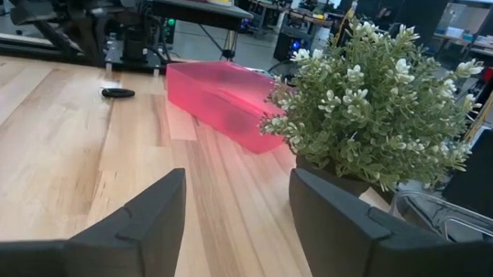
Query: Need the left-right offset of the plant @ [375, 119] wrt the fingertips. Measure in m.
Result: 0.117 m to the right
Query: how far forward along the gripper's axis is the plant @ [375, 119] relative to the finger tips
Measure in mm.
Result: 125 mm
